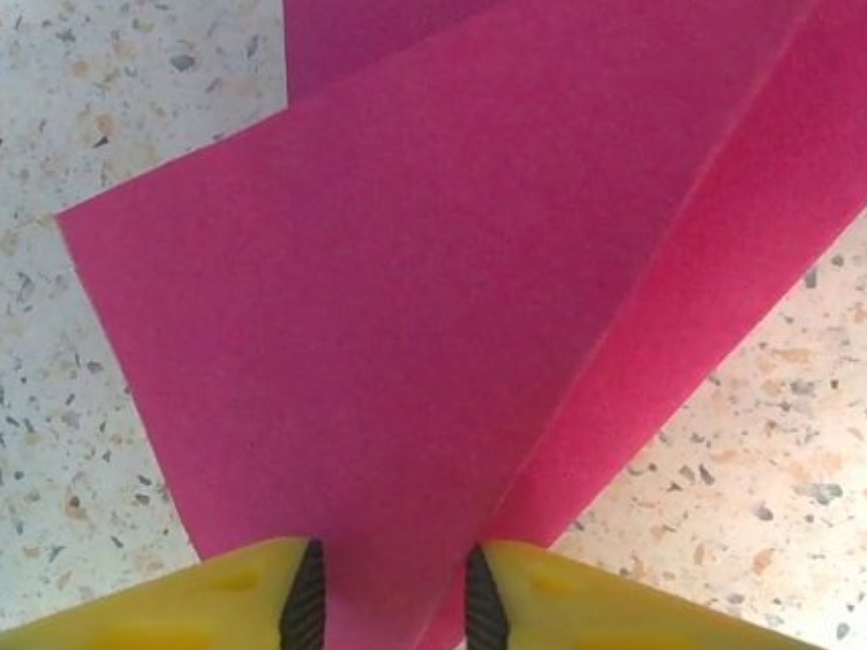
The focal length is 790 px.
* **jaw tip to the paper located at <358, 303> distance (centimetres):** 4
